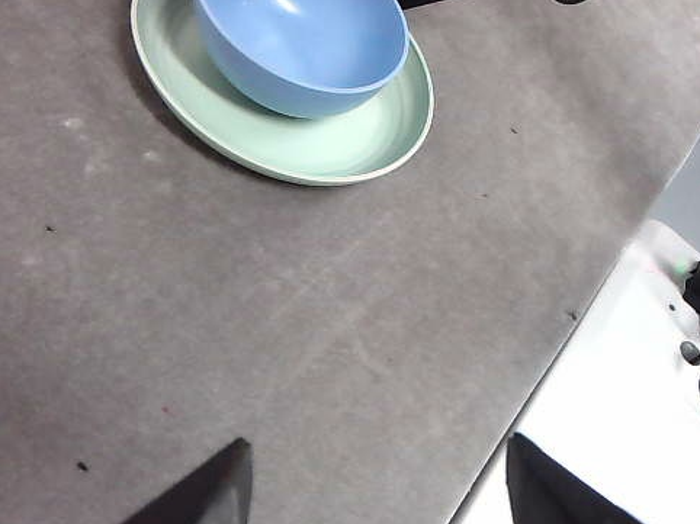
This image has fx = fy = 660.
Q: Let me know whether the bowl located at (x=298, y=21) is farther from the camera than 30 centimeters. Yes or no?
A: Yes
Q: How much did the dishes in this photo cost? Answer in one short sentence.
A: The photo doesn't show their price, so I can't tell.
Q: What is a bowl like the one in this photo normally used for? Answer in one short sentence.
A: It is normally used for holding or serving food.
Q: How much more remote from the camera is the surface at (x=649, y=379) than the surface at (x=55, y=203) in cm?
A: 10.2
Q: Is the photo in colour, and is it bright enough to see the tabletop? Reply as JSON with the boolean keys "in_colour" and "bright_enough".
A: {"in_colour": true, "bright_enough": true}
